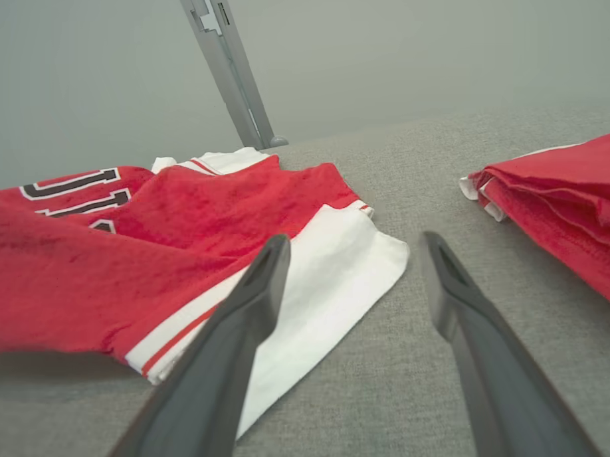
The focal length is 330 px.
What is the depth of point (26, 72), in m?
0.60
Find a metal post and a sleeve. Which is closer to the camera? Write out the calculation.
Metal post: at (227, 65), depth ≈ 61.9 cm
Sleeve: at (329, 272), depth ≈ 18.8 cm
Comparison: 18.8 < 61.9
Closer: sleeve
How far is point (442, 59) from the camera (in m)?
0.62
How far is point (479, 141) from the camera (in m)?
0.30
